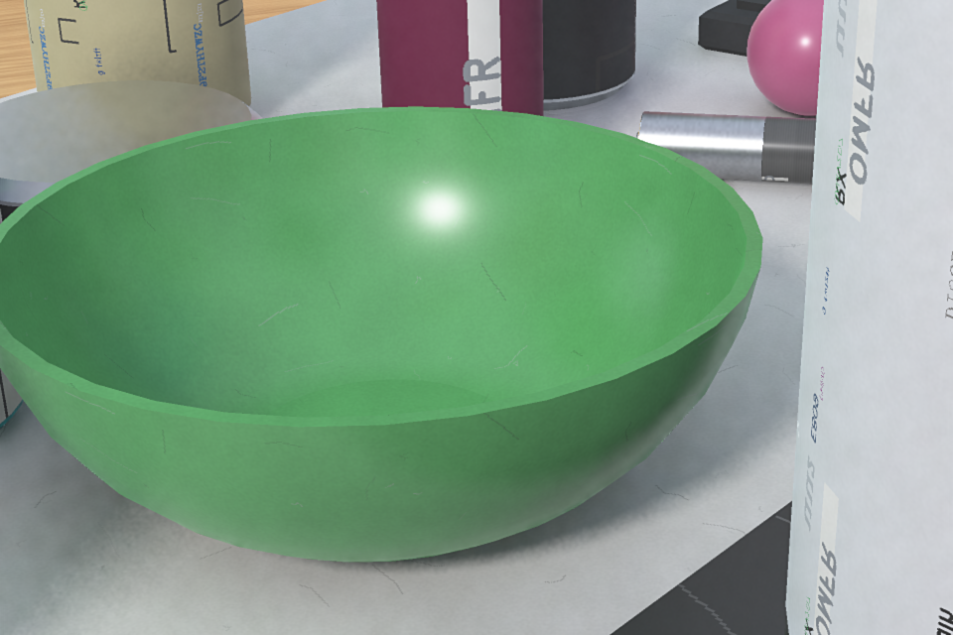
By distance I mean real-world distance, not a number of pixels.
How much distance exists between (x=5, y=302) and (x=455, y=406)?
9.6 centimetres

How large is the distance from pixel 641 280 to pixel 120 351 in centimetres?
11.1

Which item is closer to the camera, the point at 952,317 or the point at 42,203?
the point at 952,317

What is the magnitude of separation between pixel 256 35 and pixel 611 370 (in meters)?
0.387

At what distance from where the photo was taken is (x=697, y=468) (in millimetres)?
346

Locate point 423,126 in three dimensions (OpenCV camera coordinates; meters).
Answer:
(-0.012, -0.044, 0.393)

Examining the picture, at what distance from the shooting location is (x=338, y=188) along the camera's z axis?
1.296 ft

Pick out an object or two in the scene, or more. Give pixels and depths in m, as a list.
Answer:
- bowl (373, 321): 0.389 m

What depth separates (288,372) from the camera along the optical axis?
1.239 feet

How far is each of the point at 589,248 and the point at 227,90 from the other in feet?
0.606

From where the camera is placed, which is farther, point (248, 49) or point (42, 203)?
point (248, 49)

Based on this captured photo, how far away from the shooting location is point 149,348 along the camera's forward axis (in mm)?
364

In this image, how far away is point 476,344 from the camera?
383mm

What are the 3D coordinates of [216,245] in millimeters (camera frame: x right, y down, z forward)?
(-58, -16, 384)

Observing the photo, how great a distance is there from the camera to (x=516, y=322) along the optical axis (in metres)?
0.382

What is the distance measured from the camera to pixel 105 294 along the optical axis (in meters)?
0.362

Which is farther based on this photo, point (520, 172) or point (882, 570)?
point (520, 172)

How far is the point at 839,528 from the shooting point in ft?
0.669
